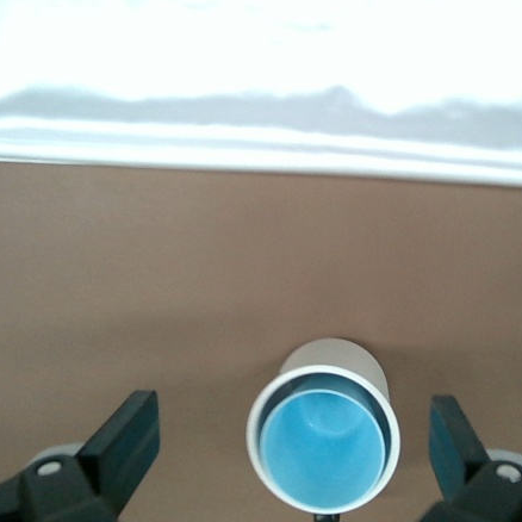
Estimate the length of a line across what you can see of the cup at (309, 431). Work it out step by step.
Physical size: about 8.9 cm
Edge pixels: (248, 447), (392, 410)
Size in pixels = sqrt((392 - 248)^2 + (447 - 410)^2) = 149 px
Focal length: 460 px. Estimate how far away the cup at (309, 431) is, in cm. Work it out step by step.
Distance = focal length * physical size / size in pixels = 460 * 8.9 / 149 = 27.5 cm
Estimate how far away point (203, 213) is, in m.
0.36
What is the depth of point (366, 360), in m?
0.32
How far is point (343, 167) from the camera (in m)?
0.34
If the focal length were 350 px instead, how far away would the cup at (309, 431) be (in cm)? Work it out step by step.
Distance = focal length * physical size / size in pixels = 350 * 8.9 / 149 = 20.9 cm
